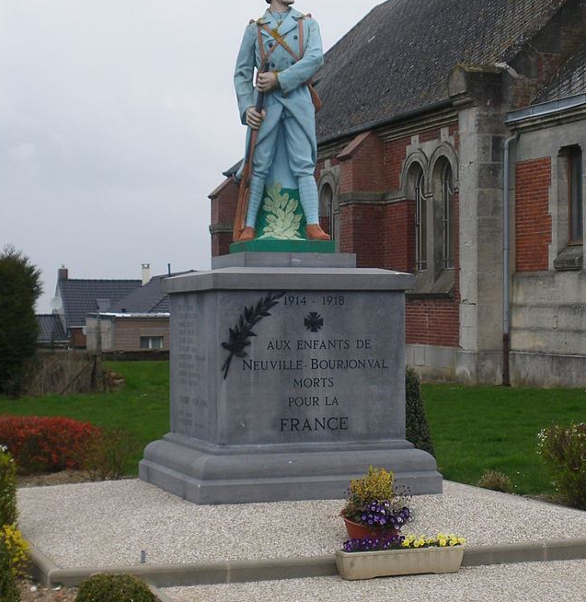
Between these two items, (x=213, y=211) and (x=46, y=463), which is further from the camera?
(x=213, y=211)

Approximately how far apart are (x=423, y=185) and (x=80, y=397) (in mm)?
9815

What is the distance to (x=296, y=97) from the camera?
480 inches

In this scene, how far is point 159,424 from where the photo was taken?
64.7 feet

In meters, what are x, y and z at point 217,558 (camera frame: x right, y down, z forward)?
(-0.57, 1.93, 8.70)

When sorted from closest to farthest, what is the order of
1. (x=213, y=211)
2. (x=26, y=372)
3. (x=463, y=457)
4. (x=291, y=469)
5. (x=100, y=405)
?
1. (x=291, y=469)
2. (x=463, y=457)
3. (x=100, y=405)
4. (x=26, y=372)
5. (x=213, y=211)

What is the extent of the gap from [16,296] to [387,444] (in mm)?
20669

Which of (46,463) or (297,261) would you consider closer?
(297,261)

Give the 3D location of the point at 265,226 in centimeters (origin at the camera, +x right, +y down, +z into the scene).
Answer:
(-29, -78, 1225)

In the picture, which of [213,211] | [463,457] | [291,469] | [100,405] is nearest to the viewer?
[291,469]

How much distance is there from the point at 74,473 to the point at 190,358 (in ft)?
12.8

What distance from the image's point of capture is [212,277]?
11.0 m

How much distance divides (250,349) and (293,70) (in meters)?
3.05

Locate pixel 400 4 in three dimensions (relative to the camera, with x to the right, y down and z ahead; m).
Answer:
(3.56, -9.82, 38.19)

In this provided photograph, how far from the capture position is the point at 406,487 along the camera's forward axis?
10810mm

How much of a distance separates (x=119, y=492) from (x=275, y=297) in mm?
2582

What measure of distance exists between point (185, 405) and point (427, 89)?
59.5 ft

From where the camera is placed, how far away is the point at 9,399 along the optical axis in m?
28.8

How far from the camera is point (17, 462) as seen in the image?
594 inches

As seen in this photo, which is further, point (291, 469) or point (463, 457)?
point (463, 457)

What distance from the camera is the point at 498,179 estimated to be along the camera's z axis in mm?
24940

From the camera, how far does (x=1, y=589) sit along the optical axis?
249 inches

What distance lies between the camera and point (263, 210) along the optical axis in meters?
12.3
